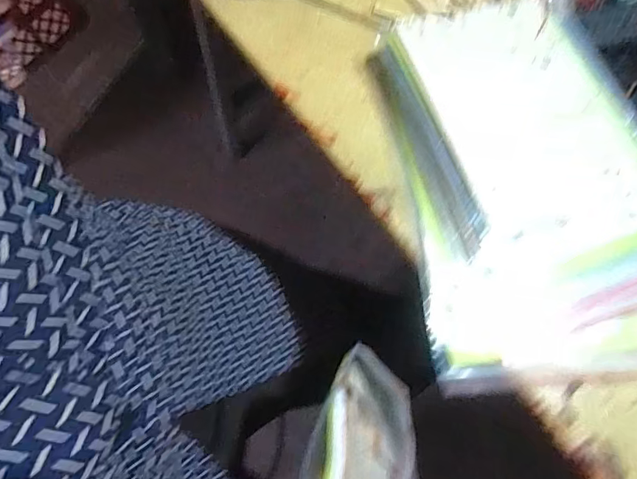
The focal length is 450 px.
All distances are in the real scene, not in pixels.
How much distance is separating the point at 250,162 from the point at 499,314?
0.99 m

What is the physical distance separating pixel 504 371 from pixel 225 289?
266 mm

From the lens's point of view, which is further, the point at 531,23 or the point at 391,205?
the point at 531,23

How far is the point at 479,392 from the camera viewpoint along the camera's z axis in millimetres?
267

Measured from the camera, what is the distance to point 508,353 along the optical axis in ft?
0.91

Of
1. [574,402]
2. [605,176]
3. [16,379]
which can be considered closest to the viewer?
[16,379]

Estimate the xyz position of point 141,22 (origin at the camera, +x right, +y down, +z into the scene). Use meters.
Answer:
(-0.424, -0.520, 1.115)

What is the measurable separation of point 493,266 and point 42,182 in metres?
0.25

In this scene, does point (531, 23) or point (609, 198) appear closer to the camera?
point (609, 198)

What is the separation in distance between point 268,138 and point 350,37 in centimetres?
81.0

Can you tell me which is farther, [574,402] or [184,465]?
[184,465]

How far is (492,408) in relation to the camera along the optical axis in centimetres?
124.6

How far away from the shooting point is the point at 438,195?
1.017 ft

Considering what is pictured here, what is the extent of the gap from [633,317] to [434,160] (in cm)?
16.8

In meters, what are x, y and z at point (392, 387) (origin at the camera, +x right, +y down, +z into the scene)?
(0.049, 0.098, 0.293)

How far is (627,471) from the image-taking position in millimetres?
262

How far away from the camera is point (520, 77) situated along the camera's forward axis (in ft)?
1.09

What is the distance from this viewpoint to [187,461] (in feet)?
1.18

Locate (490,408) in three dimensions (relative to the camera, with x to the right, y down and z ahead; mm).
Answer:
(487, 480, 1249)

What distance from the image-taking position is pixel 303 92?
13.71 inches

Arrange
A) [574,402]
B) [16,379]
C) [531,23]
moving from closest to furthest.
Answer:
[16,379]
[574,402]
[531,23]

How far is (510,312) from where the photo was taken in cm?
28.1

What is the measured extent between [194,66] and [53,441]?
115.3 centimetres
